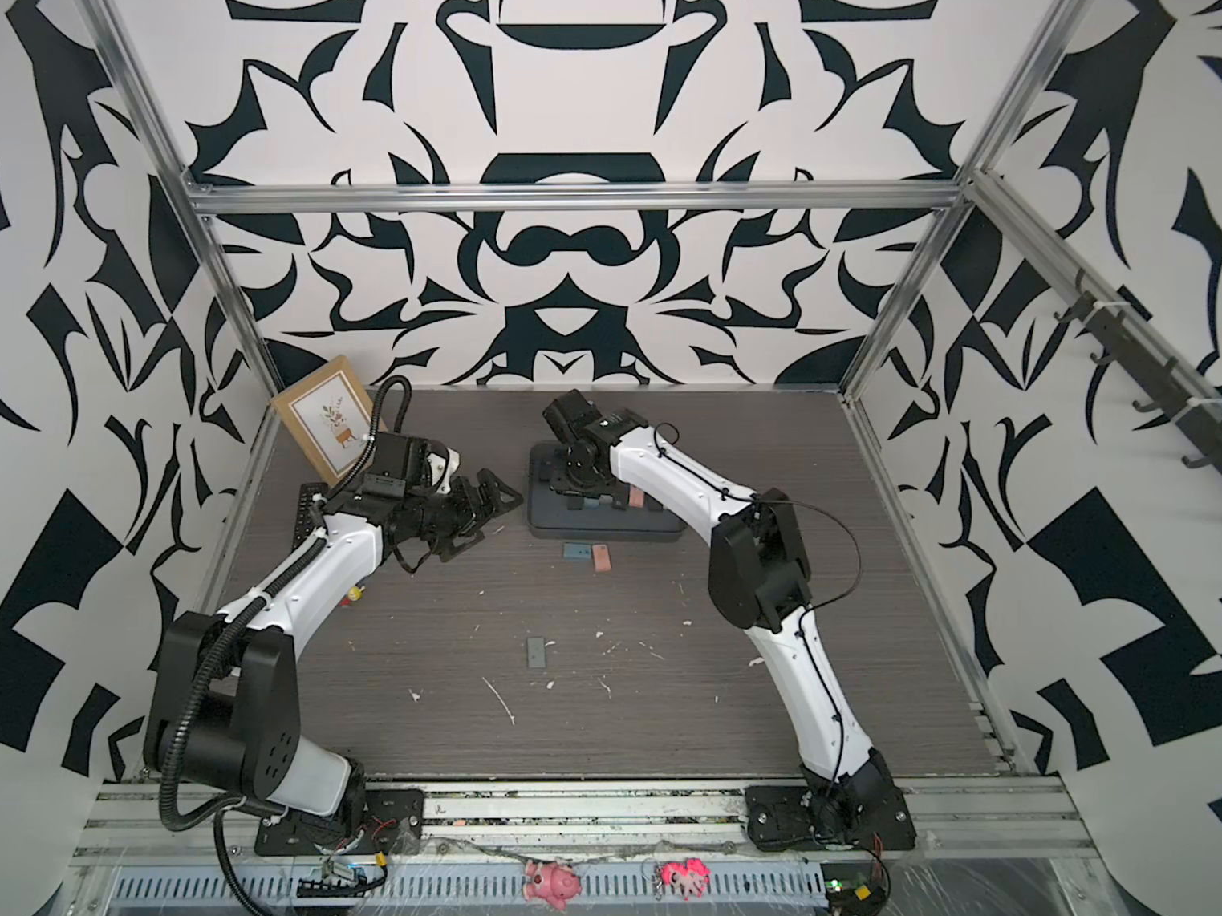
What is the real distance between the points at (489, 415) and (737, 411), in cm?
50.5
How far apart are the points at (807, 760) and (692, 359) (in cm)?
76.3
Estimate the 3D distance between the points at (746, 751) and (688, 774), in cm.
8.7
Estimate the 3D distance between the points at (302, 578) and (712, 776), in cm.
60.0
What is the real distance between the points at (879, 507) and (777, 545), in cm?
53.0
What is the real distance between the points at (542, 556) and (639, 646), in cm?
20.2
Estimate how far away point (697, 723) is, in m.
0.832
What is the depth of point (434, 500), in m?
0.760
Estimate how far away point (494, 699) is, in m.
0.855
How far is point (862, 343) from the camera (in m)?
1.190
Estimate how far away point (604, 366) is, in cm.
123.9
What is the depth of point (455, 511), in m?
0.770
